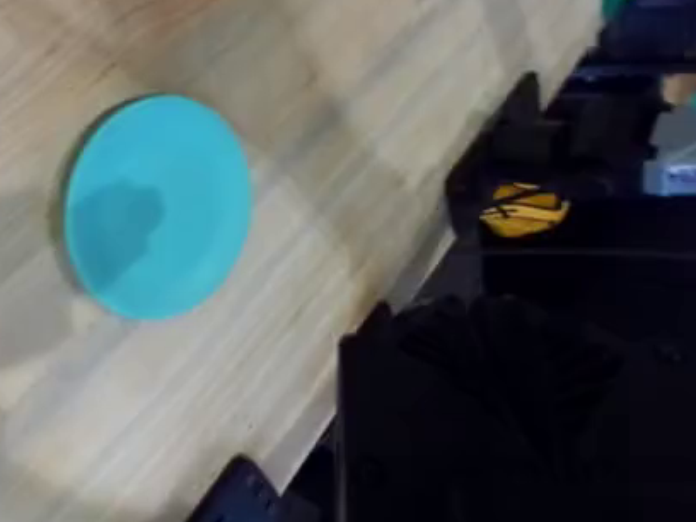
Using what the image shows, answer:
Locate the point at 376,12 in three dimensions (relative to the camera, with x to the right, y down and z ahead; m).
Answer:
(0.020, -0.177, 0.445)

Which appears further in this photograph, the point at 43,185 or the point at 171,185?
the point at 171,185

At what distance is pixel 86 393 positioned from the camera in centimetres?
30.9

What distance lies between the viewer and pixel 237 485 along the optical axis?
0.402 m

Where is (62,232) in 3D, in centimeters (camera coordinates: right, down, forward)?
(-13.3, -1.3, 28.4)

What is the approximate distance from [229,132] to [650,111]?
0.378 meters

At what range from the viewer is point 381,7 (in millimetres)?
447

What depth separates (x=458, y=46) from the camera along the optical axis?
54.5cm

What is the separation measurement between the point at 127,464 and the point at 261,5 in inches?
10.63

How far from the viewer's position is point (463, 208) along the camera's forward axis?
0.596 m

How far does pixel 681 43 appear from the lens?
1.596 m

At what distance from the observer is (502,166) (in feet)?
1.987

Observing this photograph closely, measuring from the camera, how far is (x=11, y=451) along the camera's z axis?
282mm

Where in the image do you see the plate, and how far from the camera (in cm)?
(154, 207), 31.7 cm

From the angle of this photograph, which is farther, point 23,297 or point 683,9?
point 683,9

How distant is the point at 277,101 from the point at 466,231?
11.40 inches

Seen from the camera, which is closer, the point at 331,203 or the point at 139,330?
the point at 139,330

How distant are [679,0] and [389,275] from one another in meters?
1.417
